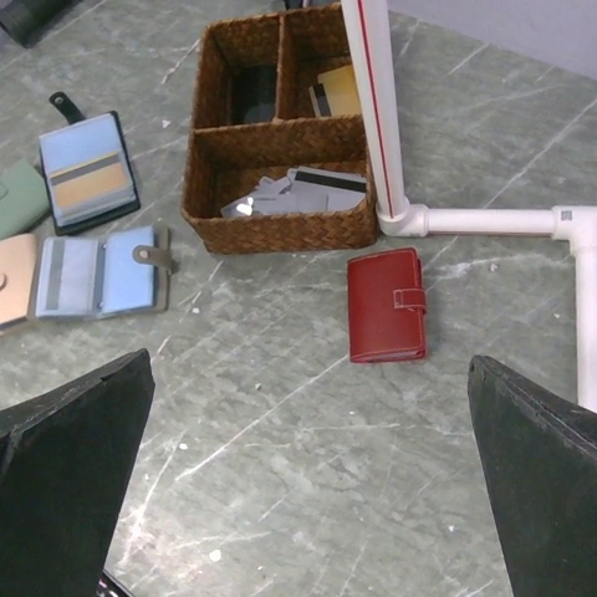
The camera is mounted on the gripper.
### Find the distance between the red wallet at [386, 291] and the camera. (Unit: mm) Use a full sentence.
Along the camera's viewing axis, the red wallet at [386, 291] is 526 mm out.

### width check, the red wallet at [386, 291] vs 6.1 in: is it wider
Nope

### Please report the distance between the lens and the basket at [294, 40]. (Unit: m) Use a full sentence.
The estimated depth of the basket at [294, 40] from the camera is 0.627 m.

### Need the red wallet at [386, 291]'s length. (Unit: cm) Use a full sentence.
At full length, the red wallet at [386, 291] measures close to 11.0 cm.

